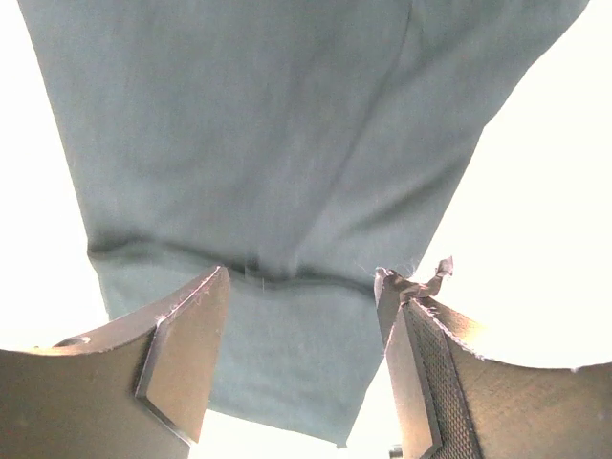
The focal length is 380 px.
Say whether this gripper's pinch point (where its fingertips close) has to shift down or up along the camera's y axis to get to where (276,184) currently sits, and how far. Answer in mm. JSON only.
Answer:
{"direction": "up", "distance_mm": 48}

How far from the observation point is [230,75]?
0.217m

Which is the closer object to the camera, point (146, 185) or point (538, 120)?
point (538, 120)

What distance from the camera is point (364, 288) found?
288mm

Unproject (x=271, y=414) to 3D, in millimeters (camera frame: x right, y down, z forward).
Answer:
(-40, 203, 407)

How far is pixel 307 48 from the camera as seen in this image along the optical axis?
20.3cm

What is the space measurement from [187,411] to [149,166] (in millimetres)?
198

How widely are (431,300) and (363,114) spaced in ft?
0.456

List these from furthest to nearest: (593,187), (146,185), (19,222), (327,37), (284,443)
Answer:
(284,443) > (19,222) > (146,185) > (593,187) > (327,37)

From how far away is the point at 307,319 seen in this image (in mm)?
316

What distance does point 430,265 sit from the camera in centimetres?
26.7

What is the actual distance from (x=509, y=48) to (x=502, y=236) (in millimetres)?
116

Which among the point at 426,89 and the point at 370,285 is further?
the point at 370,285

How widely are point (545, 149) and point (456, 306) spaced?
12.9 cm

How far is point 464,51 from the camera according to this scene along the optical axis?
0.192m

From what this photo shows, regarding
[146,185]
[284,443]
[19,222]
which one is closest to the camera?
[146,185]

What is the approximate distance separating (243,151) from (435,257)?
15.0 cm

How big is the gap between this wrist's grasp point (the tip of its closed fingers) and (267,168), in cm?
11.5

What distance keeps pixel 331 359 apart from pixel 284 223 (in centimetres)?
14.9

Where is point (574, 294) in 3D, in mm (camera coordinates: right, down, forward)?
(188, 46, 262)

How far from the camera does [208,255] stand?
293 mm

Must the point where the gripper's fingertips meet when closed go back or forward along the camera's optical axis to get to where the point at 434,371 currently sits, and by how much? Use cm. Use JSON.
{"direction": "back", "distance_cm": 6.3}

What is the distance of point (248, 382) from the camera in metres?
0.381

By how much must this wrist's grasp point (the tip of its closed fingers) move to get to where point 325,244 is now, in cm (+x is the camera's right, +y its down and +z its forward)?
(1.6, -0.7, 12.1)

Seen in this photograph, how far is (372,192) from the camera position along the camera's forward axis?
0.244 metres

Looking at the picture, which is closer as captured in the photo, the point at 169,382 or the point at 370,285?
the point at 169,382

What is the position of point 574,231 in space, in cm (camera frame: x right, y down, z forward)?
(17.0, 0.2, 23.6)
